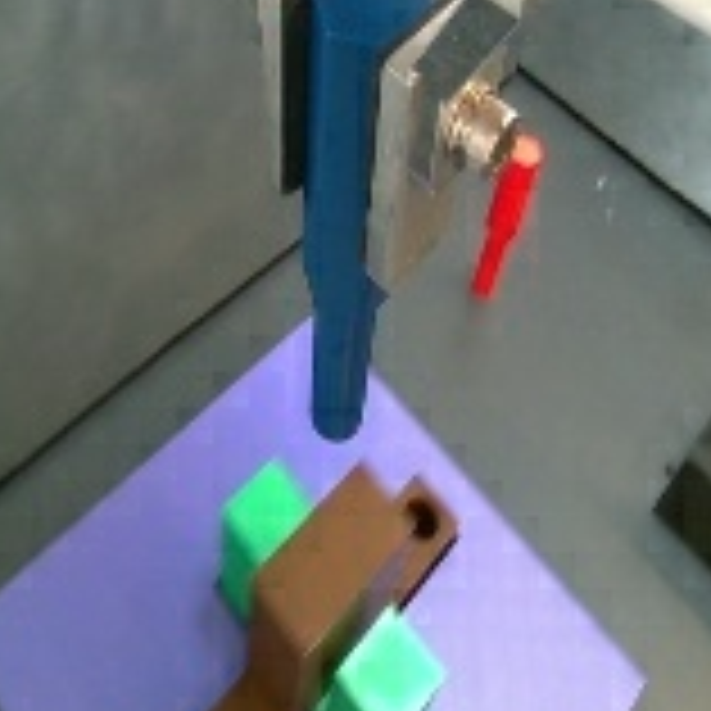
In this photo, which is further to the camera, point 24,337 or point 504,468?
point 504,468

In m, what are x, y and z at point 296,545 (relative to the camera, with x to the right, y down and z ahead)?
(-0.023, 0.054, 0.270)

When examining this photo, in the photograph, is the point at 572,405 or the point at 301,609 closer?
the point at 301,609

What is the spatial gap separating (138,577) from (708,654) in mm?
326

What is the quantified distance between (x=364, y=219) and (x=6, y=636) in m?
0.26

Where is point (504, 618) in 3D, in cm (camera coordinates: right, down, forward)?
(7.3, 9.7, 35.6)

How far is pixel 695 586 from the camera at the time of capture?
0.45 m

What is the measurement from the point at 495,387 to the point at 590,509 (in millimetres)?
86

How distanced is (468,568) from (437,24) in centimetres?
28.3

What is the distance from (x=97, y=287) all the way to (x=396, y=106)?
1.167 feet

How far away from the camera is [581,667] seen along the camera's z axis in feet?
1.15

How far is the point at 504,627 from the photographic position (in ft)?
1.16

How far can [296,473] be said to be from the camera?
0.38 m

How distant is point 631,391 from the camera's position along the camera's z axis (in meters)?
0.52

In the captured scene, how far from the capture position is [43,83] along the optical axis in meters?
0.41

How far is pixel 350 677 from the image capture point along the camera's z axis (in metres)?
0.27

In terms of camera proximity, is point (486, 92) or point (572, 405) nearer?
point (486, 92)

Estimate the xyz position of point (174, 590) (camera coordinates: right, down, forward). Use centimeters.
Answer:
(-8.7, 8.4, 33.5)

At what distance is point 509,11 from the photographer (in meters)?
0.11

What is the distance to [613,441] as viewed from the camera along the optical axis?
0.49 metres

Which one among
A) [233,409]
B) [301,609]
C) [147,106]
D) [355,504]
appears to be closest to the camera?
[301,609]

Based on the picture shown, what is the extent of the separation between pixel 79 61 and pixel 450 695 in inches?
13.40

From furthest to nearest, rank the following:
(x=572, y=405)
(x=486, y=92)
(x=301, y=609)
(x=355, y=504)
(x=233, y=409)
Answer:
(x=572, y=405) > (x=233, y=409) > (x=355, y=504) > (x=301, y=609) > (x=486, y=92)
